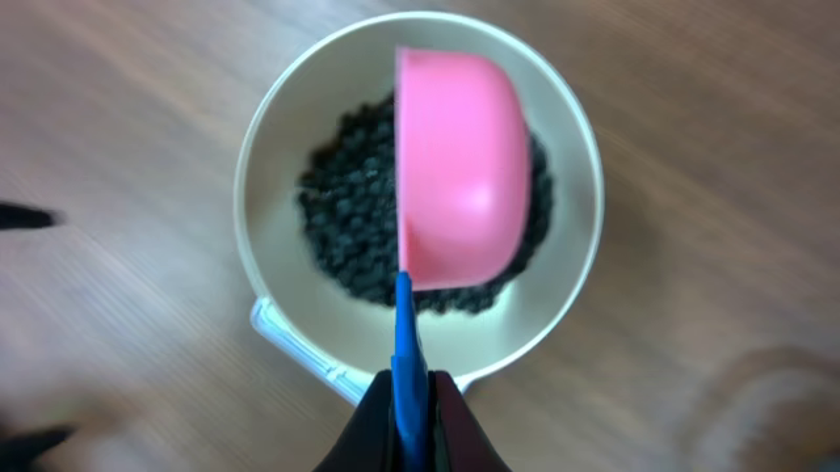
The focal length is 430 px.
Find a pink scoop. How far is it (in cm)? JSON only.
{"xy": [462, 131], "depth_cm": 12.0}
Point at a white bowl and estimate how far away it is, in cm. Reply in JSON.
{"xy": [339, 78], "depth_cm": 21.7}
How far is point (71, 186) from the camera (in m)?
0.367
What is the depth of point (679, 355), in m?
0.261
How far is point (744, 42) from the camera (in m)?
0.244
